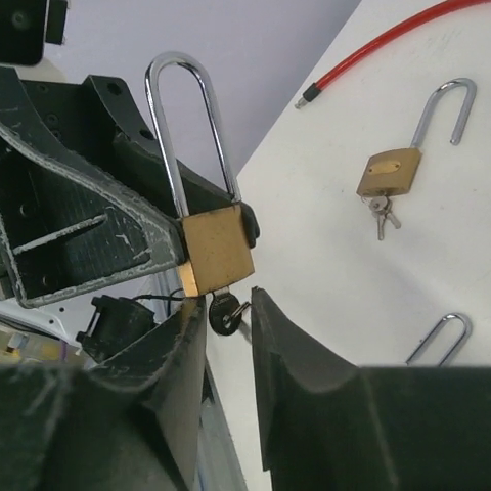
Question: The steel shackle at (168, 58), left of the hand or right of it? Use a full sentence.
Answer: With the gripper as reference, the steel shackle at (168, 58) sits to the left.

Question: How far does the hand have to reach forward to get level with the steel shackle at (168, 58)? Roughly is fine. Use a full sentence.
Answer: Measured along the approach axis, the fingertips are short of the steel shackle at (168, 58) by 0.04 m.

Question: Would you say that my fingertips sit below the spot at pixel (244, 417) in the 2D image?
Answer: No.

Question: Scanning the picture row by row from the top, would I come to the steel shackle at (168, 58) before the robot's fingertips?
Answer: Yes.

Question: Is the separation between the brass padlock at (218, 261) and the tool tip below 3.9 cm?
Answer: Yes

